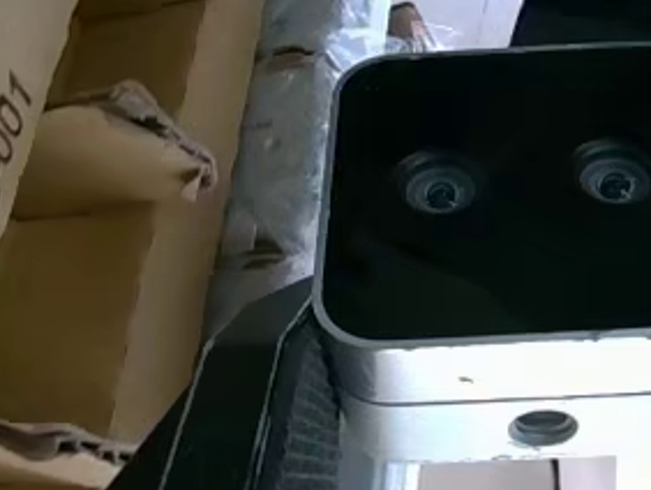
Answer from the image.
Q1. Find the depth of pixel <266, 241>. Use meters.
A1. 0.172 m

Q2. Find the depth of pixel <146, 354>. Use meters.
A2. 0.148 m

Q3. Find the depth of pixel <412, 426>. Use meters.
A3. 0.097 m

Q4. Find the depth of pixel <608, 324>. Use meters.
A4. 0.083 m

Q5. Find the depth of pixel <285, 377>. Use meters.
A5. 0.081 m

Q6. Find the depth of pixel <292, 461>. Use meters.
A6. 0.073 m

